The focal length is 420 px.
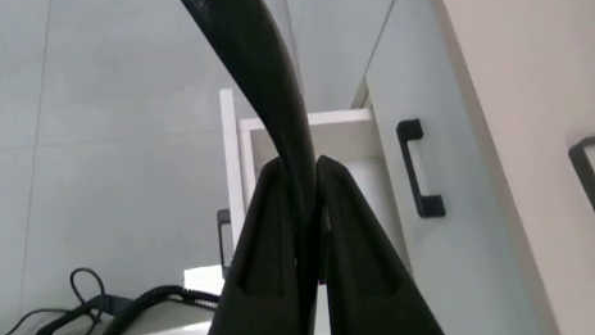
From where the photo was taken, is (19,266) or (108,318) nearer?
(108,318)

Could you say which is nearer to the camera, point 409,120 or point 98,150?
point 409,120

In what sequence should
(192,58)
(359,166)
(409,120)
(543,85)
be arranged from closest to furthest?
(543,85)
(409,120)
(359,166)
(192,58)

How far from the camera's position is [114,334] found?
0.688 metres

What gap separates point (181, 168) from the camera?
1050 mm

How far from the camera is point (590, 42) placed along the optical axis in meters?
0.316

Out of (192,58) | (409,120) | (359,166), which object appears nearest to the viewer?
(409,120)

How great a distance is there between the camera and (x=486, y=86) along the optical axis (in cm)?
29.1

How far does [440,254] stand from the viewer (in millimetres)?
399

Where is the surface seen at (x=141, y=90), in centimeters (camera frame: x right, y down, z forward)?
(-43.4, -21.2, 113.3)

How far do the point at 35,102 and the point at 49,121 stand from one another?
0.264ft

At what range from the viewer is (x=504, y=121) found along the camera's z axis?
28.1 cm

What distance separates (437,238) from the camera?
0.402 m

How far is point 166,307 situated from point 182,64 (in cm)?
69.1

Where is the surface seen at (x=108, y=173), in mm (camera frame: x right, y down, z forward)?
(-492, 17, 1048)

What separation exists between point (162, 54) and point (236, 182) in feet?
2.659

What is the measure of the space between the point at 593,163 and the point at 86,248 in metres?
1.014

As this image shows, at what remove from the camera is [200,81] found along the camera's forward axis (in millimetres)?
1137

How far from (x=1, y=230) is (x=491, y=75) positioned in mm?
1136

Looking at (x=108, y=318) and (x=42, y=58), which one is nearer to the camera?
(x=108, y=318)

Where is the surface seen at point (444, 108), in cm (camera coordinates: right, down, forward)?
(12.5, -5.1, 36.8)

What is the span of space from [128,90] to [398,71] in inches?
35.28

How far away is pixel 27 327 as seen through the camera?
2.944 ft
